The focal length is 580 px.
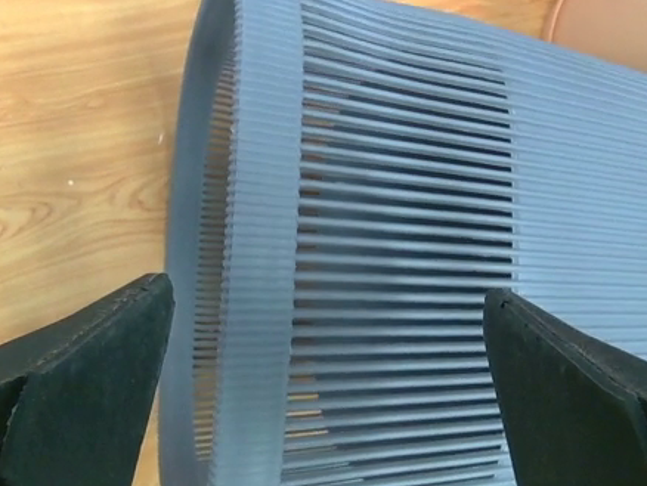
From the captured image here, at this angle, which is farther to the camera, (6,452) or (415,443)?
(415,443)

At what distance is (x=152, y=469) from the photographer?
38.2 cm

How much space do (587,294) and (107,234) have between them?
0.299 m

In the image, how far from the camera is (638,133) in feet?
0.698

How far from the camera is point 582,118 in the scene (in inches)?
7.94

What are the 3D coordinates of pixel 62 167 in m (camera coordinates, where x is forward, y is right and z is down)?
(0.373, -0.169, -0.049)

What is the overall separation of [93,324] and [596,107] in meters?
0.185

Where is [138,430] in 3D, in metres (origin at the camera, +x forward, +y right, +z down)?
(0.129, -0.041, 0.041)

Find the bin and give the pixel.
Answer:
[437,234]

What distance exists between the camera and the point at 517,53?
0.200 m

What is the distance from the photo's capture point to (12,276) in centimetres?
36.4

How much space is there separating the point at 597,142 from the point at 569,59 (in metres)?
0.035

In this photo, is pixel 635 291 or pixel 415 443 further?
pixel 635 291

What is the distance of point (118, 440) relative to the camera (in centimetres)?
11.6

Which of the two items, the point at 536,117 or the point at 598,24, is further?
the point at 598,24

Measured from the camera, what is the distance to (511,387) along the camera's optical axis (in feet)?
0.415

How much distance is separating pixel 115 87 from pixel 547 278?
31.3 centimetres

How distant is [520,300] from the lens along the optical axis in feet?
0.423
